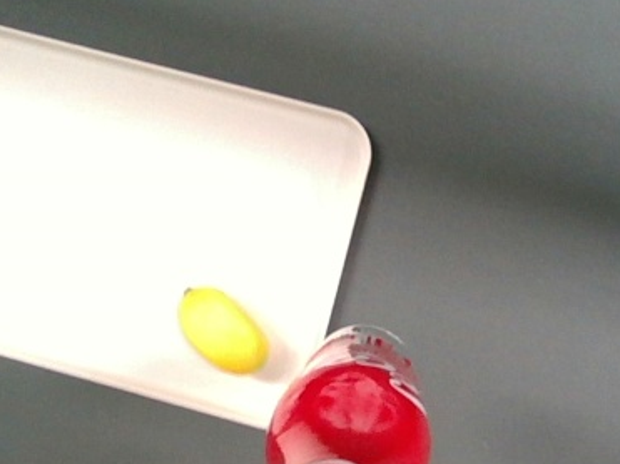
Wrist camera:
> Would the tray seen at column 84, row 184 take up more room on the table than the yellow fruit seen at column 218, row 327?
yes
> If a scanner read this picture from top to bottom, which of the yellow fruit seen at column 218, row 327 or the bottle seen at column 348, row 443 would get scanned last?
the bottle
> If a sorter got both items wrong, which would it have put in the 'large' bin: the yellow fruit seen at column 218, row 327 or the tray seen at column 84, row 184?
the yellow fruit
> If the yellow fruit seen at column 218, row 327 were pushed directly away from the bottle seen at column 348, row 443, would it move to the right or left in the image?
left
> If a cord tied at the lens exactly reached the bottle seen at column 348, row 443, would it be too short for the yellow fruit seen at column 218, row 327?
yes
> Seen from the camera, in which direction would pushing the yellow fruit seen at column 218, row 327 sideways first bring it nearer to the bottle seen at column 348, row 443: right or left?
right
